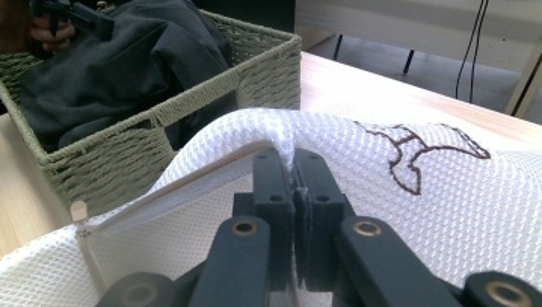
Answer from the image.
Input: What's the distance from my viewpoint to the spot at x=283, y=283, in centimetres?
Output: 8.1 centimetres
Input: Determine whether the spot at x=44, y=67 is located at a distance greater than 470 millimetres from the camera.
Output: nope
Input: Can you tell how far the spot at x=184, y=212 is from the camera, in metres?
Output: 0.151 metres
